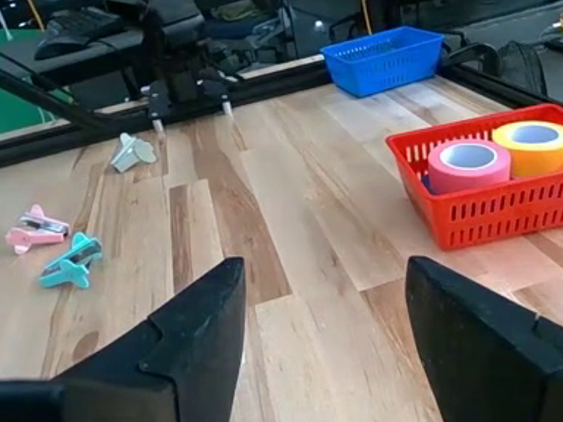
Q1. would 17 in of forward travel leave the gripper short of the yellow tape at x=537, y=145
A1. Nope.

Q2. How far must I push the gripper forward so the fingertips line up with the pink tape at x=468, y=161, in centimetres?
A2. 26.0 cm more.

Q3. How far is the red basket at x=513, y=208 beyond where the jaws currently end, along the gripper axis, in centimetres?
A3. Approximately 22.1 cm.

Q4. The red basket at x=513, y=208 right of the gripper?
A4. Yep.

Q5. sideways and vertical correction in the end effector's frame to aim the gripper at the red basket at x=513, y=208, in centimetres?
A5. Move the gripper 15.4 cm right and 7.4 cm down.

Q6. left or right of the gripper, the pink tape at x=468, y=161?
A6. Right.

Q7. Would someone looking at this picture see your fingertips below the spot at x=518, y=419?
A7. Nope.

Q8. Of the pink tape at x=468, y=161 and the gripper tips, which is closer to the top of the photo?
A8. The pink tape at x=468, y=161 is nearer the top of the photo than the gripper tips.

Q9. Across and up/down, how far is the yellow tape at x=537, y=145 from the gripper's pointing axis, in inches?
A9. Go 7.1 in right and 1.4 in down.

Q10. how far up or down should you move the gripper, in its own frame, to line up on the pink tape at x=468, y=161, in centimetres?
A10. The up/down move of the end effector in its own frame that lines it up with the pink tape at x=468, y=161 is 5.0 cm down.

